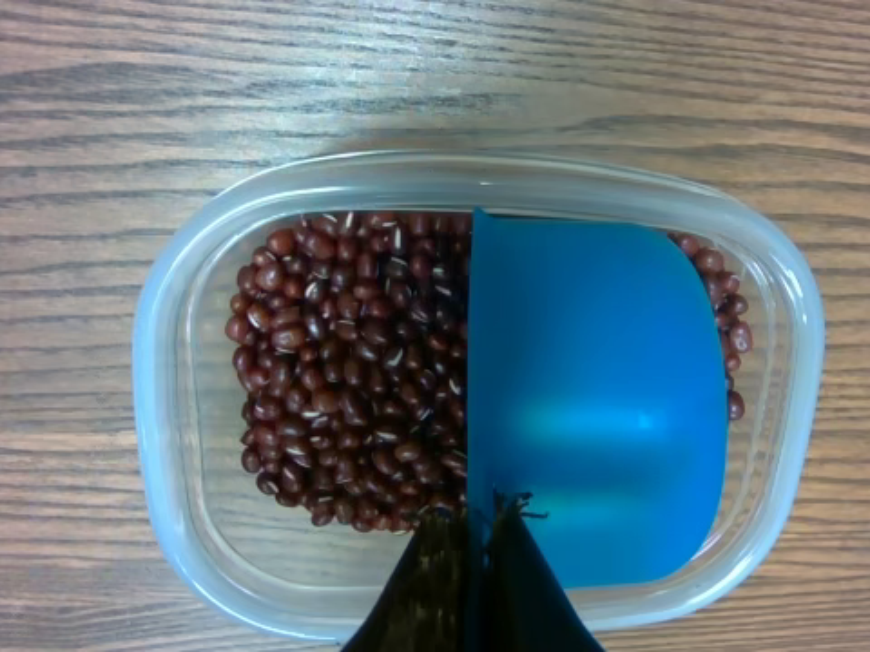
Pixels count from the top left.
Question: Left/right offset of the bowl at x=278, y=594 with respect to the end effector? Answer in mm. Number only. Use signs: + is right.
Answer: -53

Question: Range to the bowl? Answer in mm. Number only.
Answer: 149

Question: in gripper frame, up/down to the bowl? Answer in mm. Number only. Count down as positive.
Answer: +53

